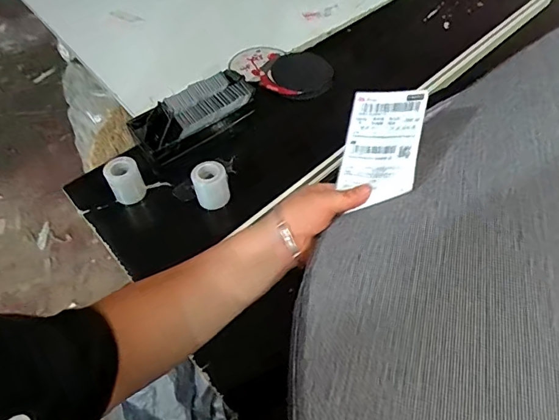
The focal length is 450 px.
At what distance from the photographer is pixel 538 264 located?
319mm

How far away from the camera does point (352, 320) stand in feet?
1.087

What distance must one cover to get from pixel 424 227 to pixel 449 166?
9.8 cm

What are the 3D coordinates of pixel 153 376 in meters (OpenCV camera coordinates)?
(-0.110, 0.145, 0.388)

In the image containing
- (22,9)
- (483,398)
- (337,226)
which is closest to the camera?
(483,398)

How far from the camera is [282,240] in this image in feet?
1.378

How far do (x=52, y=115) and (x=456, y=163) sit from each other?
2022mm

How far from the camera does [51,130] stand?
2055 millimetres

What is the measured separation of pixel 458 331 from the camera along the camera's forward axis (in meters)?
0.299

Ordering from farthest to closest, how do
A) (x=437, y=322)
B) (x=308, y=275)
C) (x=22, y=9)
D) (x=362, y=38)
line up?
(x=22, y=9) → (x=362, y=38) → (x=308, y=275) → (x=437, y=322)

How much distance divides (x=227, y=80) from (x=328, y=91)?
0.222 m

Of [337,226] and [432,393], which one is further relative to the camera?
[337,226]

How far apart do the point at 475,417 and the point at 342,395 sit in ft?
0.260

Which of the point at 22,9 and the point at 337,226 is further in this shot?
the point at 22,9

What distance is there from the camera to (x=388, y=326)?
31.7 centimetres

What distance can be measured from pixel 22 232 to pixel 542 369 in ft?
5.575

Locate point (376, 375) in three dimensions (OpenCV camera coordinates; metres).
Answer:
(0.064, 0.109, 0.292)

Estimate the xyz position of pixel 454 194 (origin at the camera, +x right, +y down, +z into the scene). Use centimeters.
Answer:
(15.7, -1.4, 40.1)

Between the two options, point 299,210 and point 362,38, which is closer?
point 299,210

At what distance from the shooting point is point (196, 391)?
1.175 m

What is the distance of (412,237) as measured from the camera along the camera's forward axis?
37.3 cm

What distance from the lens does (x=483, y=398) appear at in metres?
0.266

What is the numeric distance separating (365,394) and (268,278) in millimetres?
163
